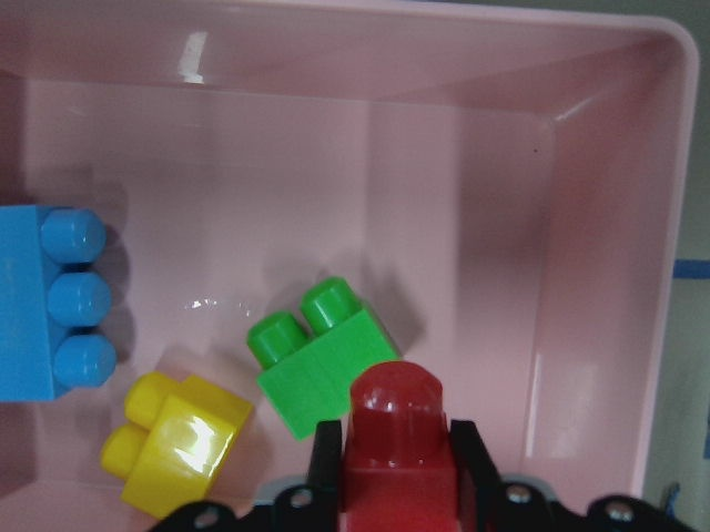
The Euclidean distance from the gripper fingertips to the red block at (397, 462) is 0.022 metres.
